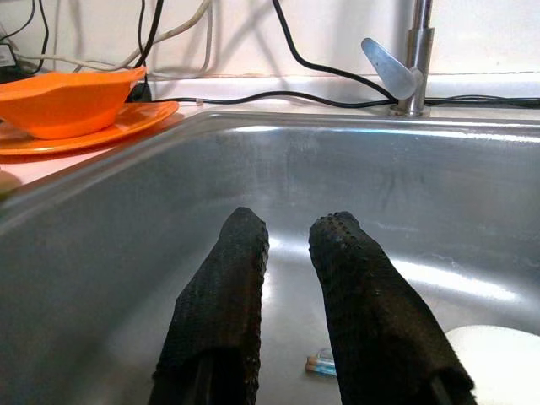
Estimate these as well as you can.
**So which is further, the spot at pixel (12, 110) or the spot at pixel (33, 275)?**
spot at pixel (12, 110)

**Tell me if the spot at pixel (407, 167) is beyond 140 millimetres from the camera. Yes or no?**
yes

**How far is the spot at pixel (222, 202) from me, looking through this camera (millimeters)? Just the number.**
411

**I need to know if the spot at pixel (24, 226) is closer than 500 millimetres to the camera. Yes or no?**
yes

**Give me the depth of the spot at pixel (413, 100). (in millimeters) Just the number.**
353

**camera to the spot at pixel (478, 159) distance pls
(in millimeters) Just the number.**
325

